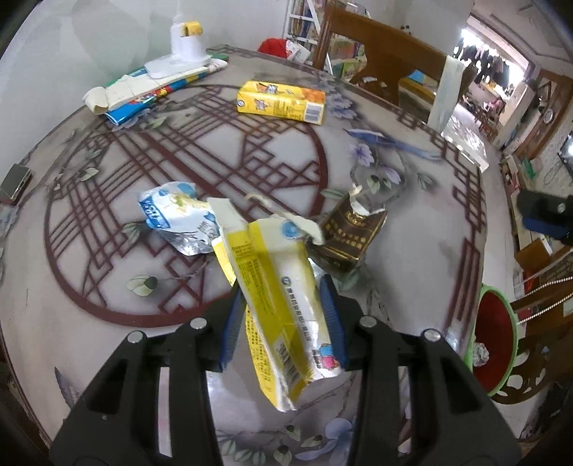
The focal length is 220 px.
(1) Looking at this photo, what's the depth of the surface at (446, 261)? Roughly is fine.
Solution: 21 cm
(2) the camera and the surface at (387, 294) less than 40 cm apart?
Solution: yep
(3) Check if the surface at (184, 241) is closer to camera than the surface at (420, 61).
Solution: yep
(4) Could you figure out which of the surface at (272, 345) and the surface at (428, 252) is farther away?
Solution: the surface at (428, 252)
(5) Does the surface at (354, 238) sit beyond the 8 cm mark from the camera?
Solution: yep
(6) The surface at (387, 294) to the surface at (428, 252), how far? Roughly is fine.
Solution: 8 cm
